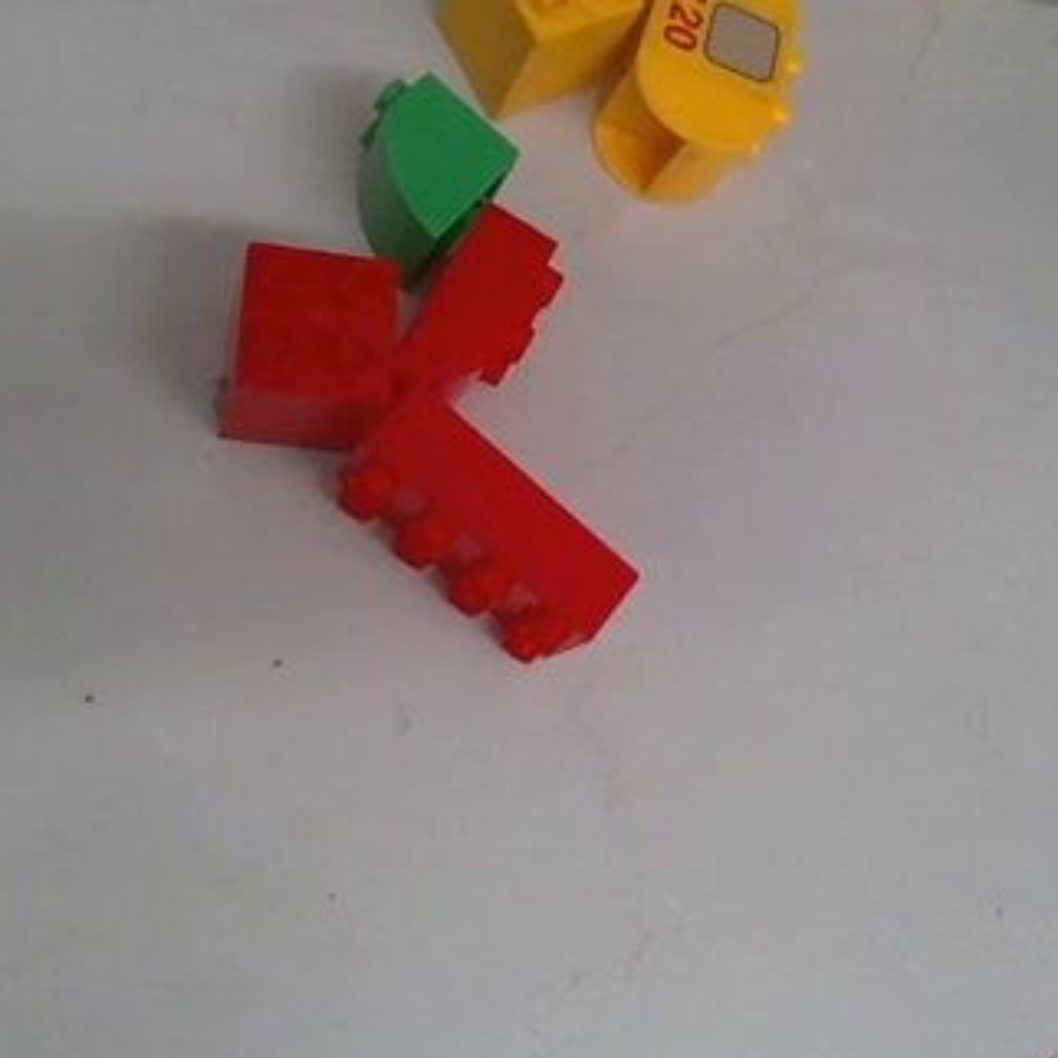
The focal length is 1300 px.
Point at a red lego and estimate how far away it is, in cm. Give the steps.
Pixel: (464, 514)
Endpoints: (369, 432), (595, 633)
Size in pixels = sqrt((595 - 369)^2 + (633 - 432)^2) = 302 px
Physical size ≈ 6.3 cm
Distance = focal length * physical size / size in pixels = 1300 * 6.3 / 302 = 27.1 cm
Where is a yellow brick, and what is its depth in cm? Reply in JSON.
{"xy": [540, 18], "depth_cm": 29.9}
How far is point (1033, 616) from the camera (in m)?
0.34
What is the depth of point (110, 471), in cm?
27.9
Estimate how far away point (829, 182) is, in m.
0.36
